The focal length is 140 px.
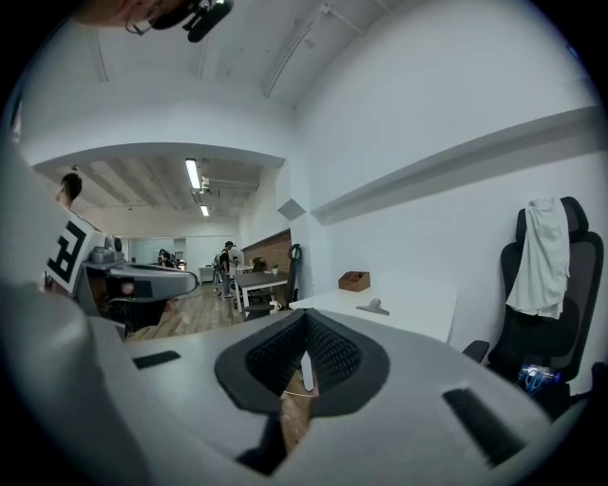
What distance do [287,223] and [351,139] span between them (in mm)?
1324

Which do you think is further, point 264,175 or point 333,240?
point 264,175

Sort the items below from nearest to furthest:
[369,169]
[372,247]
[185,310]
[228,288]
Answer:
[369,169], [372,247], [185,310], [228,288]

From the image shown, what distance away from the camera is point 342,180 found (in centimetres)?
102.8

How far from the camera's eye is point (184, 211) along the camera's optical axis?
184.13 inches

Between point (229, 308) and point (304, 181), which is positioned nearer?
point (304, 181)

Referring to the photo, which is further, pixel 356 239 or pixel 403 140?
pixel 356 239

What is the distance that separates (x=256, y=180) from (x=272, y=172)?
1080 millimetres

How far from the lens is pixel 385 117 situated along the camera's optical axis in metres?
0.661

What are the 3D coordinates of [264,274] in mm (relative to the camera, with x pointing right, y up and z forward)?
(-666, -577, 2275)

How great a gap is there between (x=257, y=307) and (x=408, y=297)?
1.145 meters

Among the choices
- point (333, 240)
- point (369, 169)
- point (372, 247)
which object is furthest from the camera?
point (333, 240)

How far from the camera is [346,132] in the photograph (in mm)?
943

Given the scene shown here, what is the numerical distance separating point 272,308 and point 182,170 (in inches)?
153.80

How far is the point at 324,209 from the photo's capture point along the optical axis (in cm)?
136.2

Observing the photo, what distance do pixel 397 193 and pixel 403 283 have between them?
59.9 cm

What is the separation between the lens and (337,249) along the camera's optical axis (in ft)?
4.378

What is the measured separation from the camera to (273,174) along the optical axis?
240.6 centimetres

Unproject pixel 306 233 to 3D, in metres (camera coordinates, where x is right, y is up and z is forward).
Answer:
(0.013, 0.069, 1.437)

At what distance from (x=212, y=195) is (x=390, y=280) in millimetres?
4814

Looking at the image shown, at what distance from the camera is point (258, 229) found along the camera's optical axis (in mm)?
3146

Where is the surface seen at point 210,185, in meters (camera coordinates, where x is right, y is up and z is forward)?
(-2.250, 1.293, 2.932)

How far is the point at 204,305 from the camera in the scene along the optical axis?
2.943m
